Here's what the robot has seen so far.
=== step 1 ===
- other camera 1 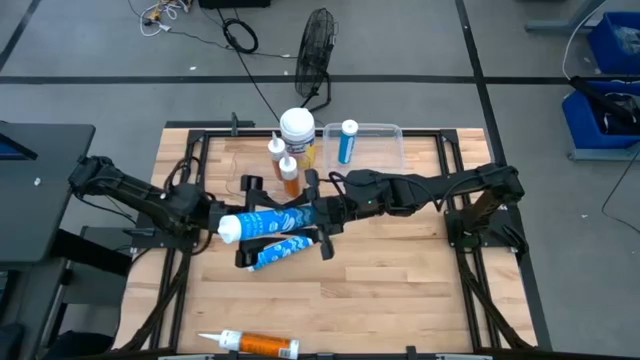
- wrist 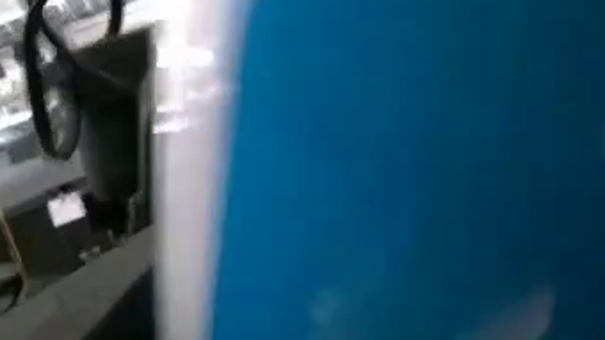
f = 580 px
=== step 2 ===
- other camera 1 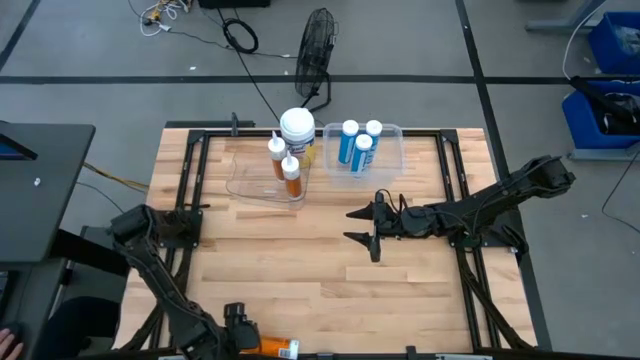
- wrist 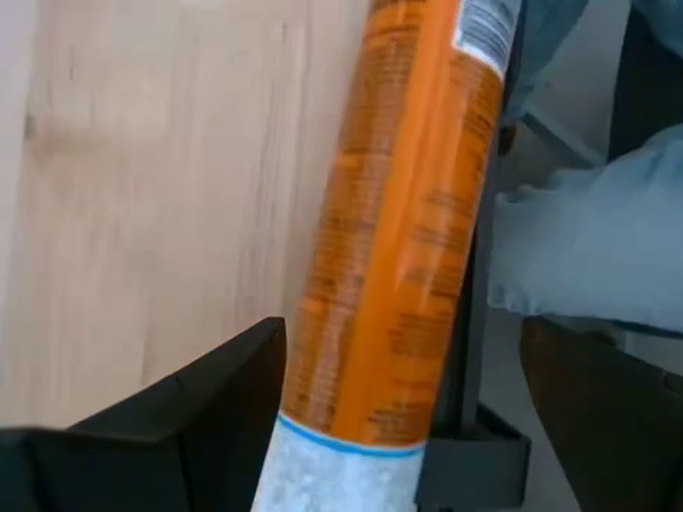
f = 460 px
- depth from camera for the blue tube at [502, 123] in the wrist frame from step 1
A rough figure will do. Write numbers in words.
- Two inches
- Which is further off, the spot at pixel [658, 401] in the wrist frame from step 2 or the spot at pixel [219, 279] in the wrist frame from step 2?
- The spot at pixel [219, 279] in the wrist frame from step 2
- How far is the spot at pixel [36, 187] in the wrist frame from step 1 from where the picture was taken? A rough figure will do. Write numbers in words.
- One hundred eighty-seven inches
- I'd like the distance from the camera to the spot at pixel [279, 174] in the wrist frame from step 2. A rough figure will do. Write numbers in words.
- Seven inches
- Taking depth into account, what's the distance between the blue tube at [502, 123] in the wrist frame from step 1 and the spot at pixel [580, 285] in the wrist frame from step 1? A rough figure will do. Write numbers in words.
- One inch
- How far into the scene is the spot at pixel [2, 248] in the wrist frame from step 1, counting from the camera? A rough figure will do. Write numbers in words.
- One hundred eighty inches
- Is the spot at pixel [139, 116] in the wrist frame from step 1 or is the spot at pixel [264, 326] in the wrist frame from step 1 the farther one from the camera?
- The spot at pixel [139, 116] in the wrist frame from step 1
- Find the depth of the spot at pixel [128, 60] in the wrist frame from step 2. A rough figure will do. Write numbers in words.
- Seven inches
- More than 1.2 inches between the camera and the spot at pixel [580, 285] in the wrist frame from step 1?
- Yes
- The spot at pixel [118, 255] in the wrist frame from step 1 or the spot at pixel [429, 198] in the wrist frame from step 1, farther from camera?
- The spot at pixel [118, 255] in the wrist frame from step 1
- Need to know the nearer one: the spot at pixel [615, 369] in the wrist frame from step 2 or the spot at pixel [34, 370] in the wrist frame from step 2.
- The spot at pixel [615, 369] in the wrist frame from step 2
